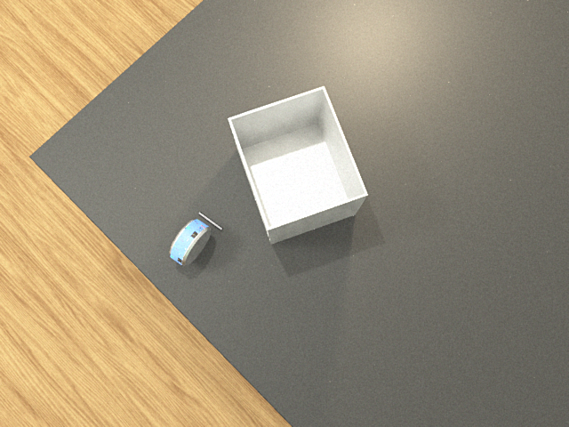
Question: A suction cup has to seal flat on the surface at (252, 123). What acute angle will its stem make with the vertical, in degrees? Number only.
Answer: 90

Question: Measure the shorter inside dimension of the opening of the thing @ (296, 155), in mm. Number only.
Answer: 167

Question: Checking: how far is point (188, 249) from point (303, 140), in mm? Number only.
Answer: 317

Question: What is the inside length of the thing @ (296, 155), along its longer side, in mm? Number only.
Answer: 197

